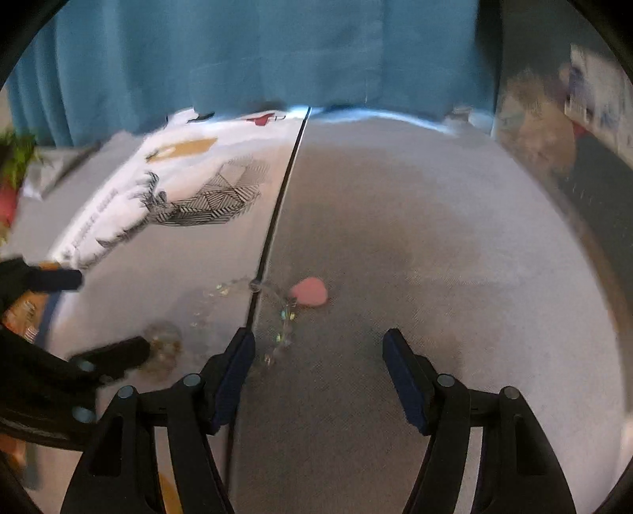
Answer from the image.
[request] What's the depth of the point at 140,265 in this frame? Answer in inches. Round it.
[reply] 6 in, roughly.
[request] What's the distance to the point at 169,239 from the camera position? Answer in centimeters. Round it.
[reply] That's 17 cm.
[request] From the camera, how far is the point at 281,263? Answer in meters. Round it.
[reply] I'd estimate 0.15 m.
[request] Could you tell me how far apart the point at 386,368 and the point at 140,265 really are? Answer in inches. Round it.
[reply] About 7 in apart.
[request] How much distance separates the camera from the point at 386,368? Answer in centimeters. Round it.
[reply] Estimated at 11 cm.
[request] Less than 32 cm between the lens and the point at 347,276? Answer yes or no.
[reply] Yes.
